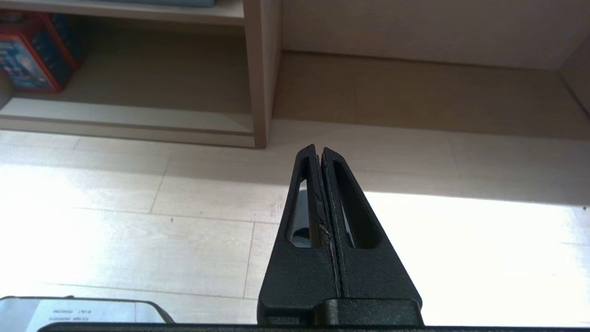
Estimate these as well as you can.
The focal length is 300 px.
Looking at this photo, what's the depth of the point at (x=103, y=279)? 27.8 inches.
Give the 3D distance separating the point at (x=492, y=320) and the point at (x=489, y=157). 20.4 inches.
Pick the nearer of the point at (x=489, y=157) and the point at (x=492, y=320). The point at (x=492, y=320).
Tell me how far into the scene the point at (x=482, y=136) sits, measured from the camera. 40.2 inches.
